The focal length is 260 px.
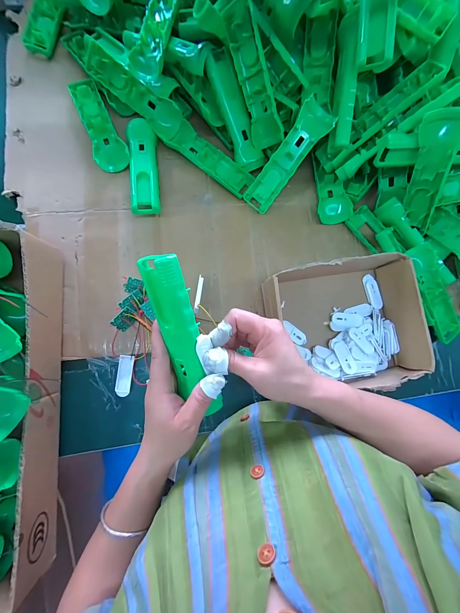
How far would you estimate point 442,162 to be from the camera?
1.092ft

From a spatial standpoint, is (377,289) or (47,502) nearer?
(47,502)

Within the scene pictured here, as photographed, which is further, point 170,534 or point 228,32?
point 228,32

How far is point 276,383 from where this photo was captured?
0.231 meters

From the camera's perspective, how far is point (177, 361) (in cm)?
24.9

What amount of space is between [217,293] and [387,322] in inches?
10.72

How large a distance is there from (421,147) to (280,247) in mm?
222

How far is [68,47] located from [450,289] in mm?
770

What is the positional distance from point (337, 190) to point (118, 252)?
1.201 ft

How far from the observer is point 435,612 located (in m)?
0.134

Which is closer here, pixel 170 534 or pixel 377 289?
pixel 170 534

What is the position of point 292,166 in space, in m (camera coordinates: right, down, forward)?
(0.094, -0.212, 0.392)

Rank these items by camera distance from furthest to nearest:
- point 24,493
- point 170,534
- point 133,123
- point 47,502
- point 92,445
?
1. point 133,123
2. point 92,445
3. point 47,502
4. point 24,493
5. point 170,534

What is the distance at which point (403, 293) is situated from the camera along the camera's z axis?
38.2cm

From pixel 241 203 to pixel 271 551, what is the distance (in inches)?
16.50

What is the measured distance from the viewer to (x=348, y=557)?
0.536 ft

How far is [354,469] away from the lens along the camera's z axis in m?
0.213

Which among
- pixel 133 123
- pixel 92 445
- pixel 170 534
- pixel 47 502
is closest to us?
pixel 170 534

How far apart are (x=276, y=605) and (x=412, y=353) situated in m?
0.352

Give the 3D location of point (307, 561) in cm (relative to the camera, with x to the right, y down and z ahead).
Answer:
(5.0, 16.5, 16.7)

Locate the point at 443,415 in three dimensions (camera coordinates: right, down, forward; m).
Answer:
(0.996, 0.509, 1.202)

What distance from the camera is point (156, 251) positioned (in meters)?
0.398

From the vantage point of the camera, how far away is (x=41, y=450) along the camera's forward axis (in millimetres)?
307
